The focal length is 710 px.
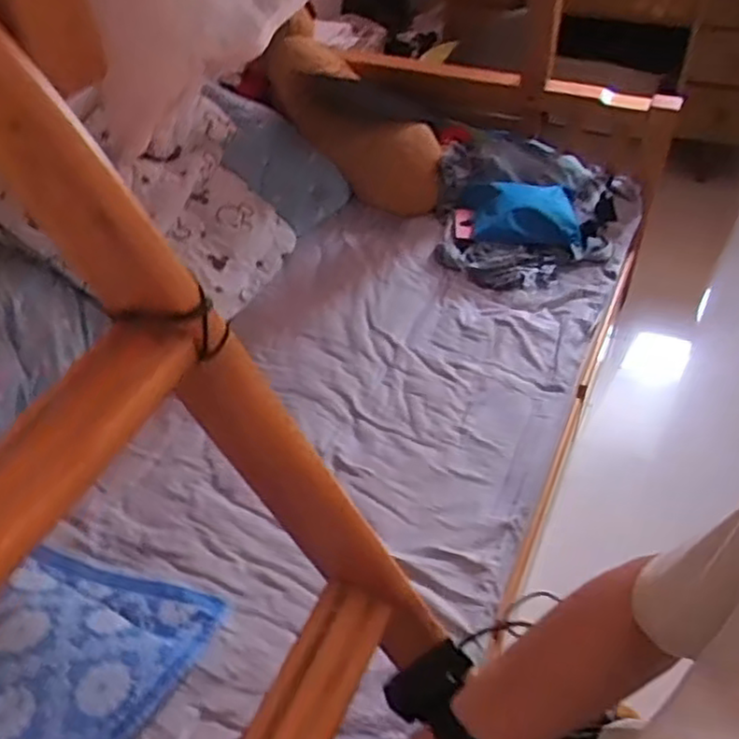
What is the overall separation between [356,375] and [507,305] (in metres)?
0.415

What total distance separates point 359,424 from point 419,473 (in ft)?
0.575

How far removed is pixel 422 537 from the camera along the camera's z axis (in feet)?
4.294

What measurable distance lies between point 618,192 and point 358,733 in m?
1.523

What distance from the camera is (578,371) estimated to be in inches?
62.41

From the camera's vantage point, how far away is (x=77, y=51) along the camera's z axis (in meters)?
0.481

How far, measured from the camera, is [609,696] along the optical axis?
49.7cm

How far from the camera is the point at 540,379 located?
1.554m

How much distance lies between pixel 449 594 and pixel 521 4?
193.5cm

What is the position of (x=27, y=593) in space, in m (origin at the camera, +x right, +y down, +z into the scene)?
(-0.555, 0.364, 1.147)

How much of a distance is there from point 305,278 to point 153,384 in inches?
53.49

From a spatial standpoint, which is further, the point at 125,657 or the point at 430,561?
the point at 430,561

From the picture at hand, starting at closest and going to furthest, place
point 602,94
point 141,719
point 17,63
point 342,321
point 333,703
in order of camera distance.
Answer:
1. point 17,63
2. point 333,703
3. point 141,719
4. point 342,321
5. point 602,94

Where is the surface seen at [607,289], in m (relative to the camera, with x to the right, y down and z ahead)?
(0.589, -0.199, 1.748)

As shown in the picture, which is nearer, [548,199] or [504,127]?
[548,199]

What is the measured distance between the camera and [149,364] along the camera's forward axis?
486 millimetres

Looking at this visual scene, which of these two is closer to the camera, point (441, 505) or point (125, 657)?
point (125, 657)

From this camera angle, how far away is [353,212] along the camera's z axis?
2.066m

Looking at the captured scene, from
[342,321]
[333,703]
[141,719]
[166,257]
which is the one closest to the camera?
[166,257]

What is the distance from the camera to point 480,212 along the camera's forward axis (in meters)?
1.877

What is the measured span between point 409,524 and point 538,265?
78.3 cm

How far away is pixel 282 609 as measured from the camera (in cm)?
121.8

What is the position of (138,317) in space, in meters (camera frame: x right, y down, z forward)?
(-0.162, -0.037, 0.497)
